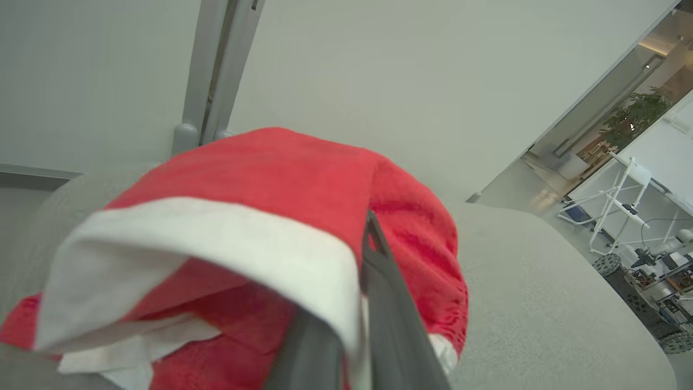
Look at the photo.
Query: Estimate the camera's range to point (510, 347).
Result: 11.2 inches.
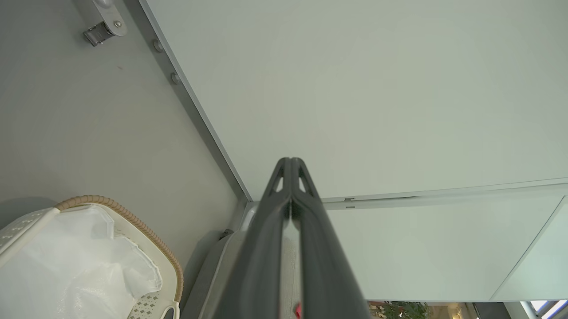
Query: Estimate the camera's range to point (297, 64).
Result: 21.7 inches.
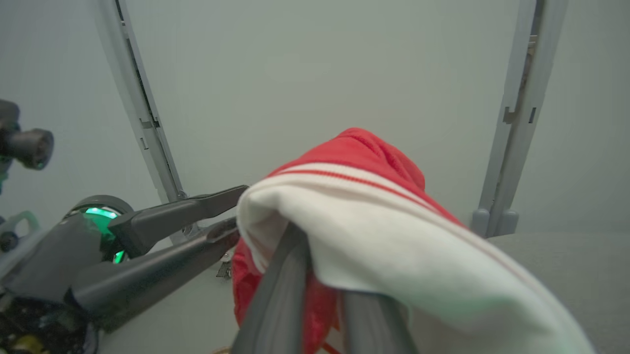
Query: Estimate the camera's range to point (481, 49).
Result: 19.5 inches.
